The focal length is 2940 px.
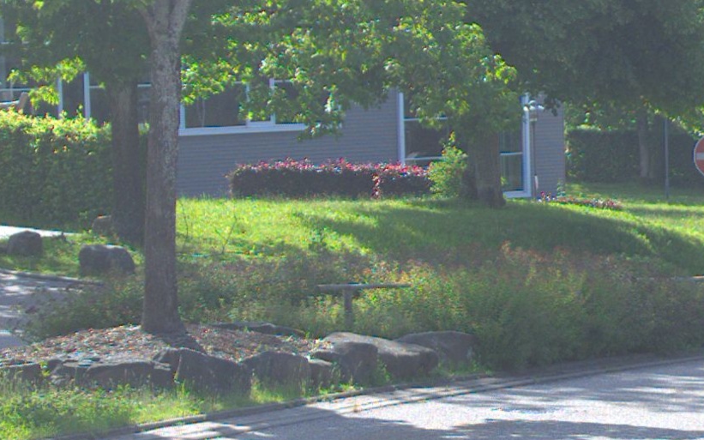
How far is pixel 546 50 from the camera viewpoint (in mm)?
54935

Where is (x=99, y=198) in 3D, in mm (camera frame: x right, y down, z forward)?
(-4514, -384, 52909)

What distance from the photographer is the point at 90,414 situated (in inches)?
854

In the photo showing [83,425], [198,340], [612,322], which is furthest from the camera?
[612,322]

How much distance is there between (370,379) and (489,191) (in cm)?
3474

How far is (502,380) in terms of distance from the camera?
2893 cm

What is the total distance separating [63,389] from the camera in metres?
24.6

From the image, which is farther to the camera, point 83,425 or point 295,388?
point 295,388

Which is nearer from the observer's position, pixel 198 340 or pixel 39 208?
pixel 198 340

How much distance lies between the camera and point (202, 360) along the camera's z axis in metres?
25.1

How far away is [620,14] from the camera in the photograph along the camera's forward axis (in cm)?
5882

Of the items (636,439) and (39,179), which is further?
(39,179)

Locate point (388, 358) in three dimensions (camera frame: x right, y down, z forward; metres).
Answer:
(0.34, 1.27, 27.11)

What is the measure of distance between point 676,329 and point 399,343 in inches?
270

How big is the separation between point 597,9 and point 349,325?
26.3 m

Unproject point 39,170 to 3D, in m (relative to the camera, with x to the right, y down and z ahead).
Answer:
(-5.76, -0.90, 54.59)

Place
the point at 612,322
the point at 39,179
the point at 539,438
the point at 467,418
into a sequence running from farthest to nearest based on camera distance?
the point at 39,179 → the point at 612,322 → the point at 467,418 → the point at 539,438

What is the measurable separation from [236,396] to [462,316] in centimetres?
582

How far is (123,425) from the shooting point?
2149cm

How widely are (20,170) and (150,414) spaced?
33.5m

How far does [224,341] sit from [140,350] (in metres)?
0.83

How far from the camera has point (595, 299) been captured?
104 feet

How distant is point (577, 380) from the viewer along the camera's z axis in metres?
29.6
